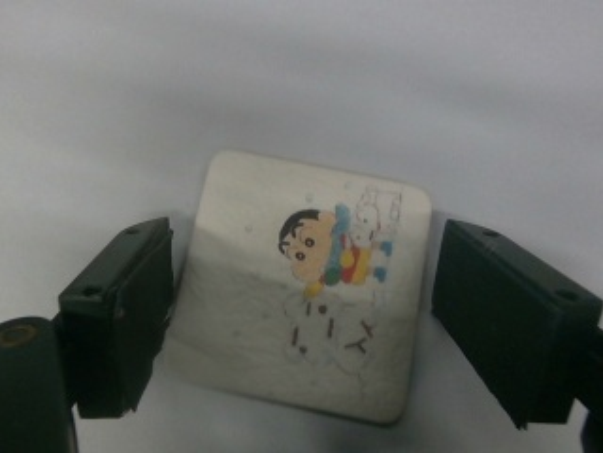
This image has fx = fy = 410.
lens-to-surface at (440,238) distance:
11 centimeters
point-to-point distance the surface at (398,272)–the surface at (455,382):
3 centimeters
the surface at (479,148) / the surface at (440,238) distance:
3 centimeters
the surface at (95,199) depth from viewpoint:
11 centimeters
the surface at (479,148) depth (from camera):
12 centimeters
